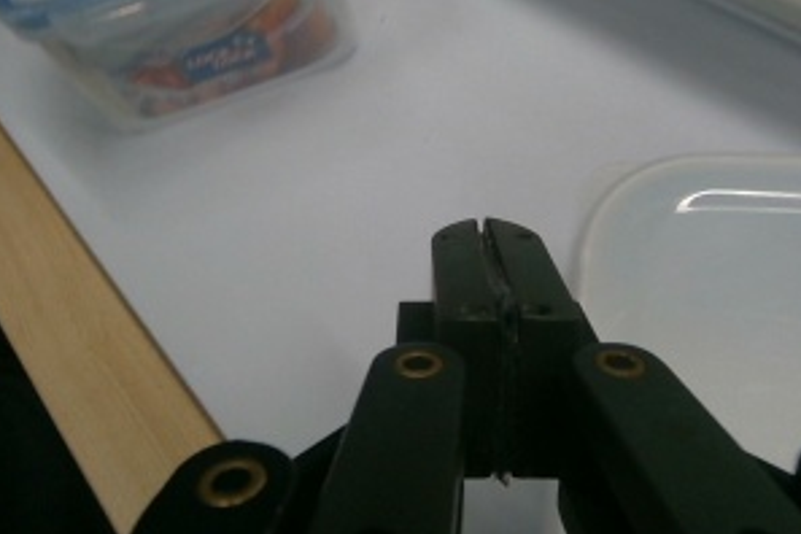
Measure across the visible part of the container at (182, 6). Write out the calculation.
True size ≈ 11.8 cm
Opposite edges: (4, 18), (346, 18)
Size in the image = 346 - 4 = 342 px
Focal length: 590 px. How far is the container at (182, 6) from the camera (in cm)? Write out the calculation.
Depth = focal length * true size / size in the image = 590 * 11.8 / 342 = 20.4 cm
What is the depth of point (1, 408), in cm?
27.4
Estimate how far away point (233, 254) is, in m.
0.21
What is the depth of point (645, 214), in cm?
18.8
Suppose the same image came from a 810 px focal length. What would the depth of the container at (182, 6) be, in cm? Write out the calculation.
Depth = focal length * true size / size in the image = 810 * 11.8 / 342 = 27.9 cm
